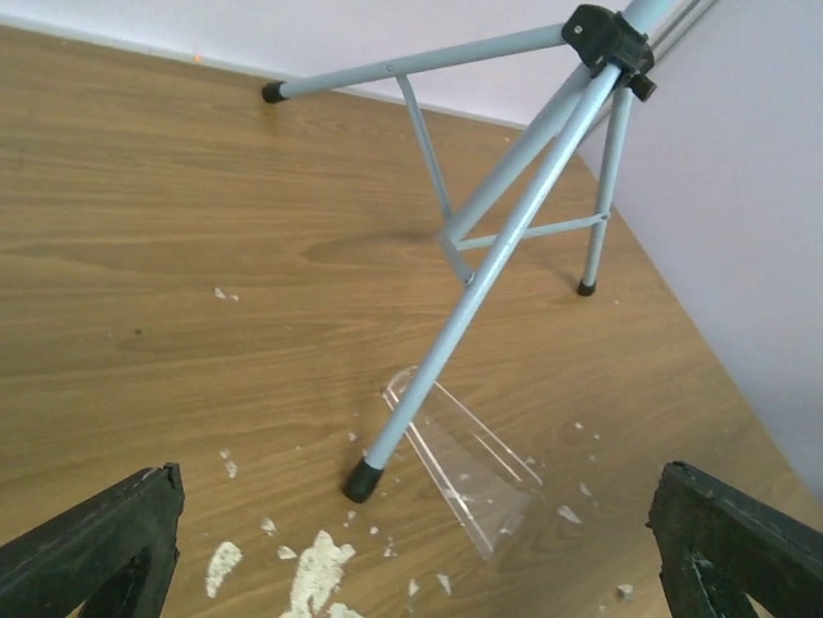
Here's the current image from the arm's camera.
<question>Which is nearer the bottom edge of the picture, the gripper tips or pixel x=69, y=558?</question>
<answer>pixel x=69, y=558</answer>
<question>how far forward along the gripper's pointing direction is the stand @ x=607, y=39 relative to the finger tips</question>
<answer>about 26.7 centimeters</answer>
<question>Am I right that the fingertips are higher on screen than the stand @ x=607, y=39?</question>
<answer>no</answer>
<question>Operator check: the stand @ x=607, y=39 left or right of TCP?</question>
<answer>right</answer>
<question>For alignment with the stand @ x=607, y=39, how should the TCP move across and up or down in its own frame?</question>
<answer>11.7 centimeters to the right and 9.1 centimeters up</answer>
